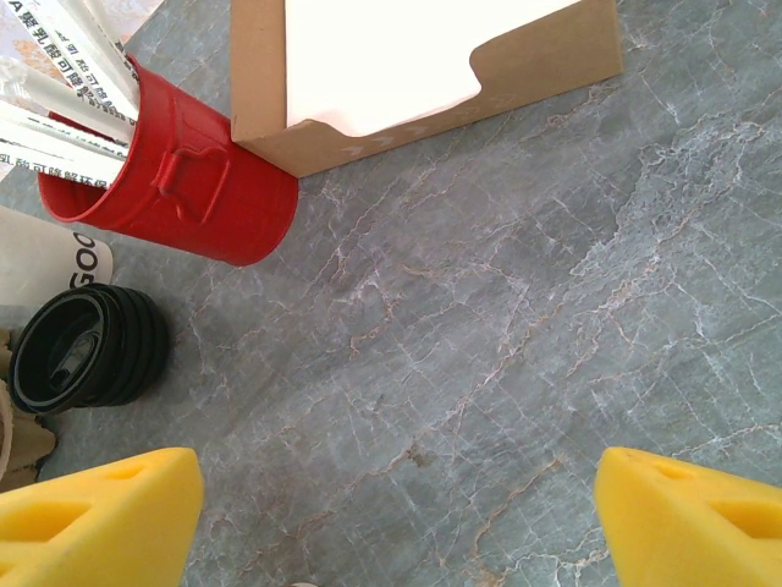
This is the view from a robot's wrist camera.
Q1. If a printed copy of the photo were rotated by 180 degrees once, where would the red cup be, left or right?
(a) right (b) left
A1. a

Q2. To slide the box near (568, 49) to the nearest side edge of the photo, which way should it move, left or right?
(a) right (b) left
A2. a

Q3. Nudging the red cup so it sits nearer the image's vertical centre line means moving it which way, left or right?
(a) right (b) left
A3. a

